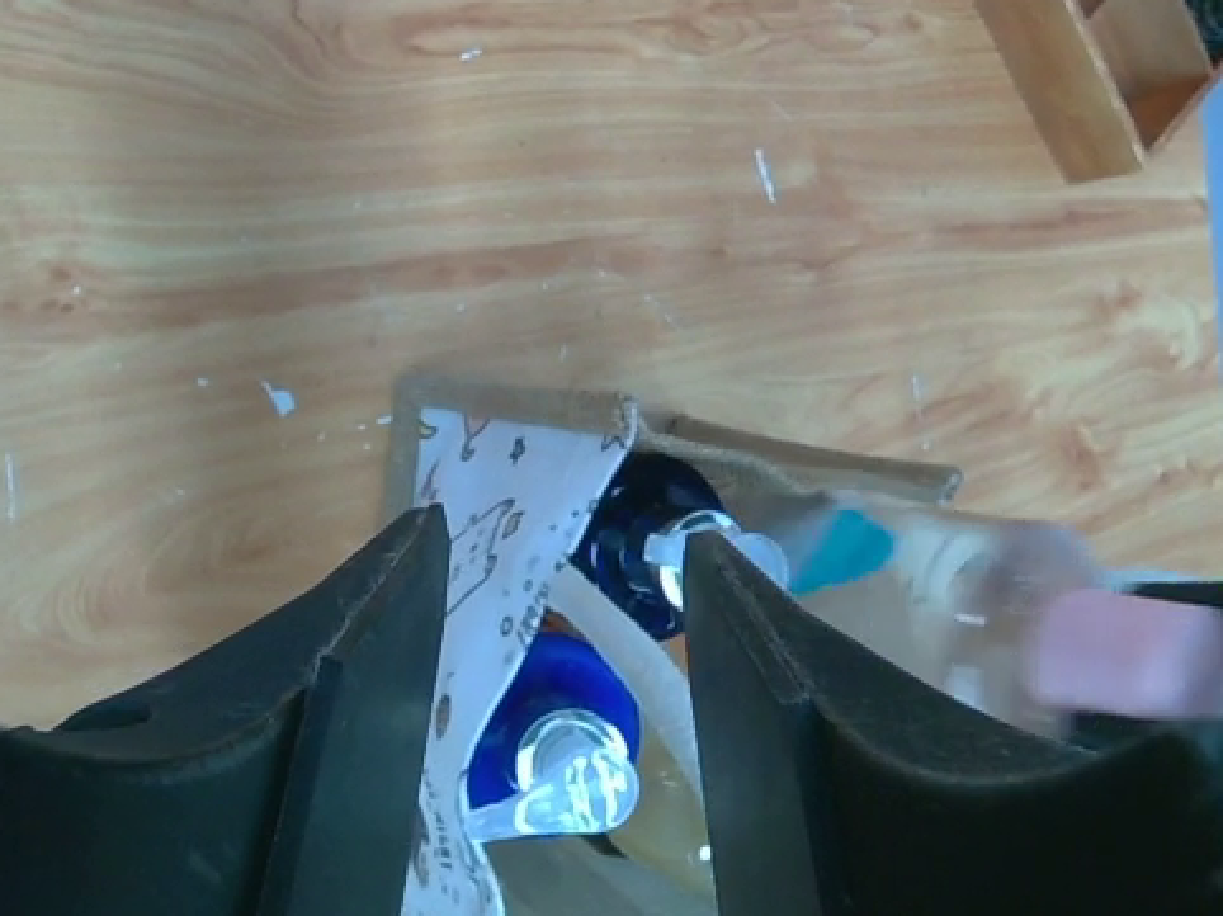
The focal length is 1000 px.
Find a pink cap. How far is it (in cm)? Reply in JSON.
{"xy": [1125, 655], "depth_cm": 21.8}
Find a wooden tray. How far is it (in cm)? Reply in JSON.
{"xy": [1125, 29], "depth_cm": 58.3}
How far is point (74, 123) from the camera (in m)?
0.335
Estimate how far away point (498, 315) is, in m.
0.410
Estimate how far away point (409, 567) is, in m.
0.120
